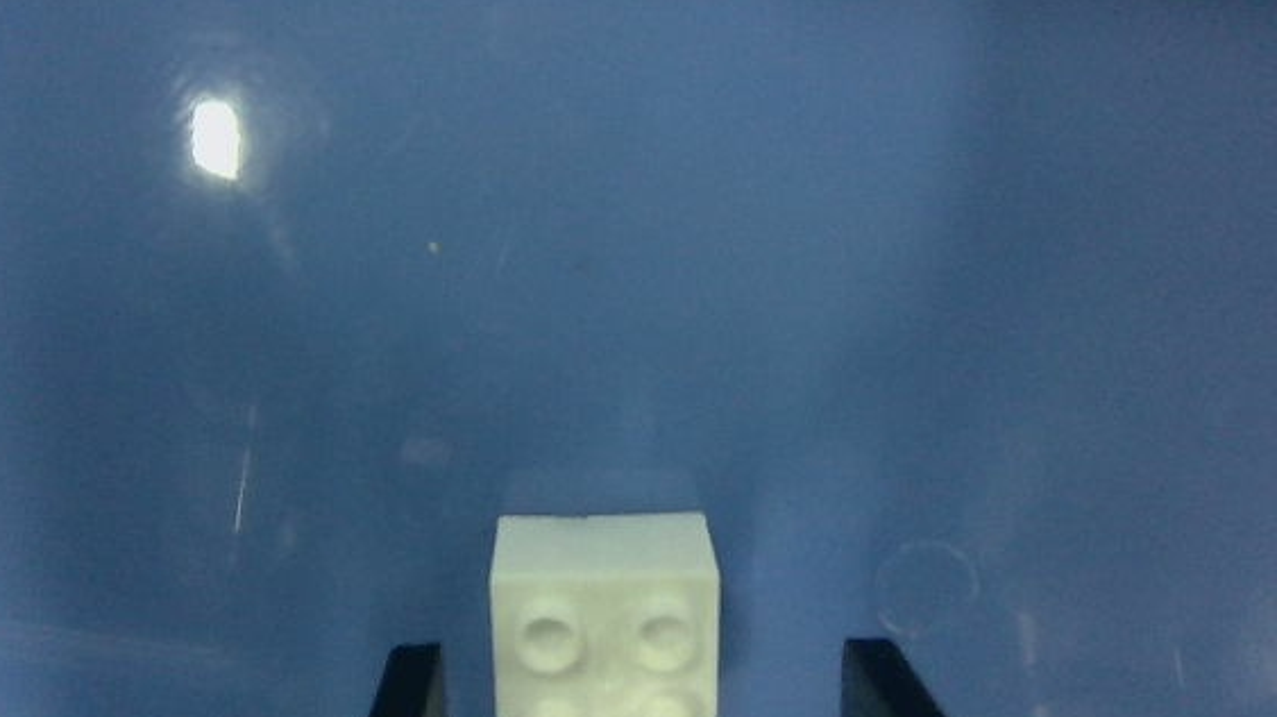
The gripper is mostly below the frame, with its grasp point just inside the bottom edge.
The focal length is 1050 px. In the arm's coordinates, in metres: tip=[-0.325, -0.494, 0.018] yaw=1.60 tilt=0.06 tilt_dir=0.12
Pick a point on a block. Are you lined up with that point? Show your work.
Block: pixel (602, 645)
Where the gripper would land: (635, 673)
Offset right in the image ≈ -0.005 m
Offset up in the image ≈ 0.004 m
Image right, in the arm's axes = (cos(yaw), sin(yaw)) = (cos(1.60), sin(1.60)) = (-0.029, 1.000)
Image up, in the arm's axes = (-sin(yaw), cos(yaw)) = (-1.000, -0.029)
Move = offset right × image right + offset up × image up = -0.005 × (-0.029, 1.000) + 0.004 × (-1.000, -0.029) = (-0.004, -0.005) m
New position = tip + move = (-0.325, -0.494) + (-0.004, -0.005) = (-0.329, -0.499) m
Distance to move = √((-0.004)² + (-0.005)²) = 0.006 m
Lined up (within 0.02 m)? 0.006 < 0.02, so yes
